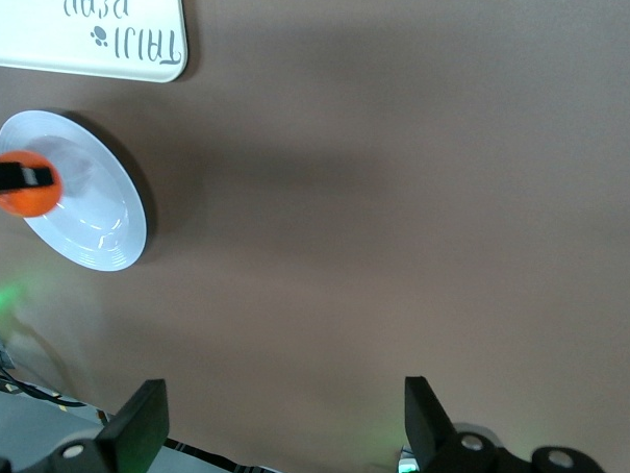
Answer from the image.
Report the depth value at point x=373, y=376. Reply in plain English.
The distance from the camera to point x=373, y=376 is 542 mm.

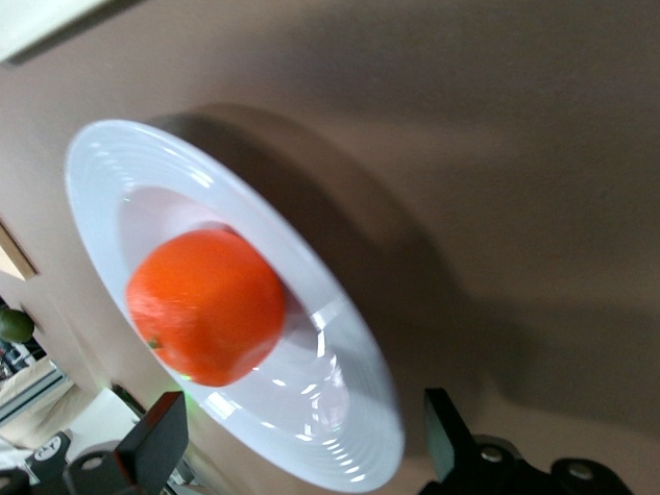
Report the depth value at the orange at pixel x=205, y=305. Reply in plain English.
The distance from the camera to the orange at pixel x=205, y=305 is 158 mm.

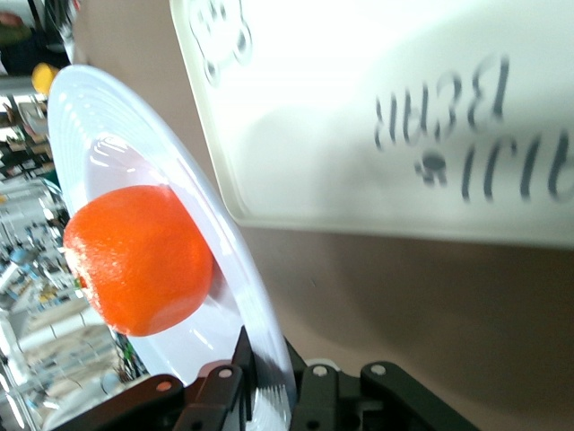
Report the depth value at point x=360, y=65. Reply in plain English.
The distance from the camera to point x=360, y=65 is 219 mm.

